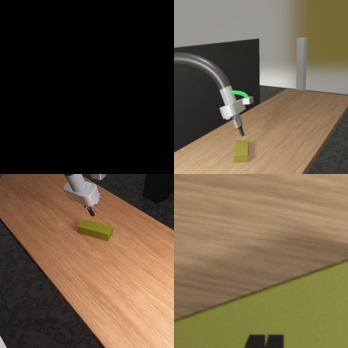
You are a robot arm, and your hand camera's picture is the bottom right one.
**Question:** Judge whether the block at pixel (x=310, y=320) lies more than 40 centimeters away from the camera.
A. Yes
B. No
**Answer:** B.

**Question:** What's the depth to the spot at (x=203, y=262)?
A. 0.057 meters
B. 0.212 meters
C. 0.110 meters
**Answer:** B.

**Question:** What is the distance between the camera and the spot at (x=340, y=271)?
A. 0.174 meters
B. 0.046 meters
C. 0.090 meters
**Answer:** A.

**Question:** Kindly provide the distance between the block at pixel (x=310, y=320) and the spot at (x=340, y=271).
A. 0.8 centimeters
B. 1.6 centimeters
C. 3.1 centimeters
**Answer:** C.

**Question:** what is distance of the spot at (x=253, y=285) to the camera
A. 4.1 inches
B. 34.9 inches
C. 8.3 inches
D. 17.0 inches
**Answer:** C.

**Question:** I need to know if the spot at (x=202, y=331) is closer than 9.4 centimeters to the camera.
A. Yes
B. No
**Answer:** B.

